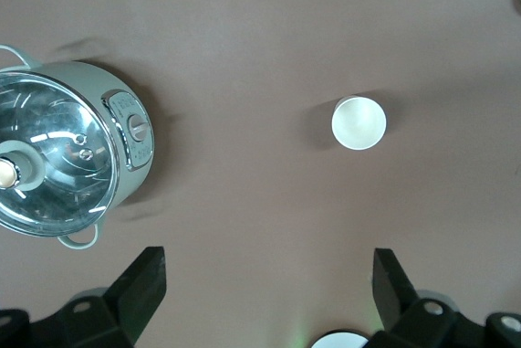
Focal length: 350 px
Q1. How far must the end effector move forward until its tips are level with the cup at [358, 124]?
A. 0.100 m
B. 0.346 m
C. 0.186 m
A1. B

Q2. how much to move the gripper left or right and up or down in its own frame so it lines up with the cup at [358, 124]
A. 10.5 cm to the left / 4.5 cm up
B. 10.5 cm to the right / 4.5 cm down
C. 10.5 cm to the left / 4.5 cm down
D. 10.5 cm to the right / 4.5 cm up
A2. D

